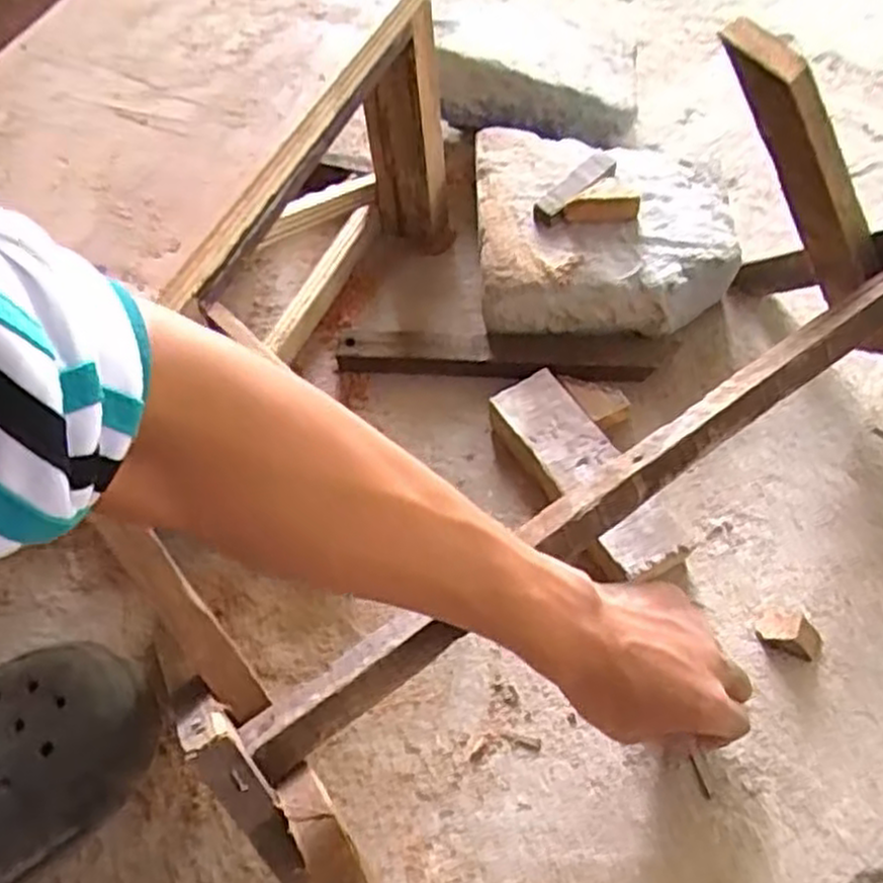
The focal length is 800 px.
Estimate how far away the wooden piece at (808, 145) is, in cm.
52.3
